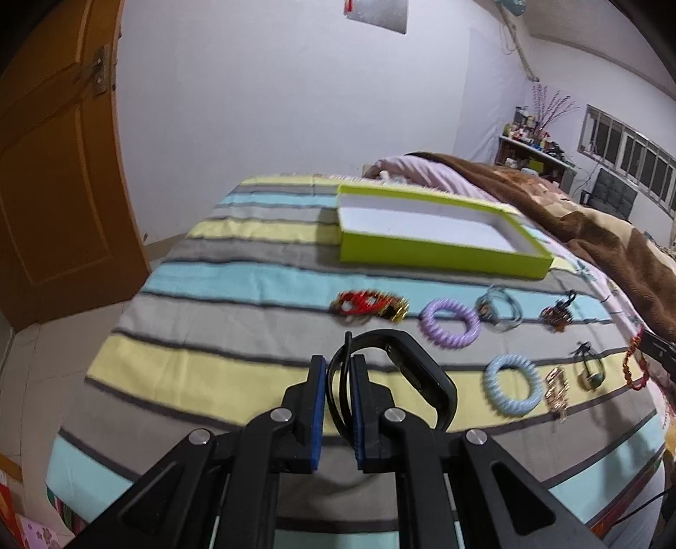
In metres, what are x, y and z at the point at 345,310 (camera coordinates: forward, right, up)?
(0.203, 0.005, -0.027)

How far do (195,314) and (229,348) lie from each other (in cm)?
4.9

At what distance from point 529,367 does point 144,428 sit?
277 millimetres

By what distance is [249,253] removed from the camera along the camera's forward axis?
264mm

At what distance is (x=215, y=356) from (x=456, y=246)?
0.23 metres

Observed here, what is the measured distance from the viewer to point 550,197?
93.2cm

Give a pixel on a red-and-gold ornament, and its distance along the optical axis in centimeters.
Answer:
(368, 306), 20.0 centimeters

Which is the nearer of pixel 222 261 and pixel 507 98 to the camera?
pixel 222 261

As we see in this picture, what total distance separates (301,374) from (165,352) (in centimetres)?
10.2

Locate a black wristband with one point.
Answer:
(421, 368)

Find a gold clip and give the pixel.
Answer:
(557, 390)

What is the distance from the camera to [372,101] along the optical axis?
1.25 m

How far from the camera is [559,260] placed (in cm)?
32.5

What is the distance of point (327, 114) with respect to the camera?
3.915ft

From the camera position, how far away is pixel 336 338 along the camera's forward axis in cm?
18.7

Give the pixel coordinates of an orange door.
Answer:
(50, 191)

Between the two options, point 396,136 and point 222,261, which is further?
point 396,136

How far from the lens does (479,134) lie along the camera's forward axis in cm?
176.4

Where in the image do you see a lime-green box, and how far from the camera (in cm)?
(435, 252), 25.4 cm

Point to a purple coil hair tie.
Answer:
(449, 322)

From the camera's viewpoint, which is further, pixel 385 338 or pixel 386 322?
pixel 386 322

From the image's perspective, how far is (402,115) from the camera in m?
1.38

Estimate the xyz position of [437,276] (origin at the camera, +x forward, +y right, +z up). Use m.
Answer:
(0.260, 0.101, -0.001)
